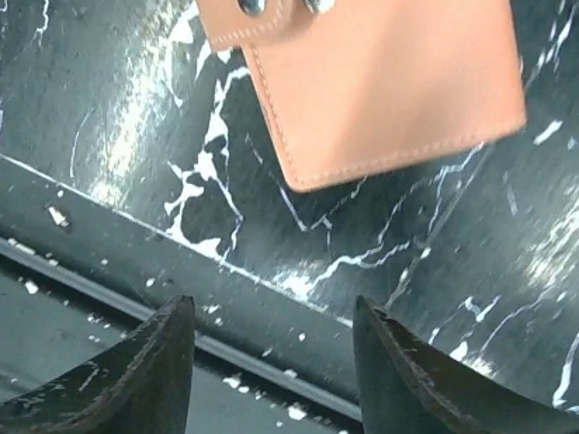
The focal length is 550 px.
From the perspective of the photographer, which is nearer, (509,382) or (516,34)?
(516,34)

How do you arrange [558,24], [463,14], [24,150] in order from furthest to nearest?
[24,150] → [558,24] → [463,14]

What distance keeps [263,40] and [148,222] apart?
79mm

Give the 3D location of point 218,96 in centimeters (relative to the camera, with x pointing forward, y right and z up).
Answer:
(18.3, -2.3, 4.0)

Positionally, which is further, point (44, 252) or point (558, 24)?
point (44, 252)

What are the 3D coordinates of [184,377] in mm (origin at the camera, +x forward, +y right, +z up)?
(130, -25, -38)

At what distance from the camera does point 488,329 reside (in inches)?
7.80

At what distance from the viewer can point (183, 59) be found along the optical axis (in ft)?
0.593

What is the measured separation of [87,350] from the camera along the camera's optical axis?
0.699 feet

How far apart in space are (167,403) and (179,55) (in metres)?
0.115

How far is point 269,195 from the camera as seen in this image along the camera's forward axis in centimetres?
19.1

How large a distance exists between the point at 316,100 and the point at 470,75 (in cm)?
4.2

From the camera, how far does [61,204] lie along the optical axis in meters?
0.199

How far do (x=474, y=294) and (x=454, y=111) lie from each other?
7.3 cm

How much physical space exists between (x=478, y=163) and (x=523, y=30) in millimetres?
42

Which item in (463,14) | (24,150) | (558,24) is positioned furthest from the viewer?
(24,150)

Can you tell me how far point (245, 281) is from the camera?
0.202 meters

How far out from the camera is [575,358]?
0.198 m

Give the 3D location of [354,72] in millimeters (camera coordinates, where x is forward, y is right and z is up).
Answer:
(155, 18, 40)

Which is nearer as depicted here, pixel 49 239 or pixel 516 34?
pixel 516 34

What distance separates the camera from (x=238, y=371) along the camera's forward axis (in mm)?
212

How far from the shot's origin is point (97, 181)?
19.5 cm

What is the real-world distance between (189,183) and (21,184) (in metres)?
0.062
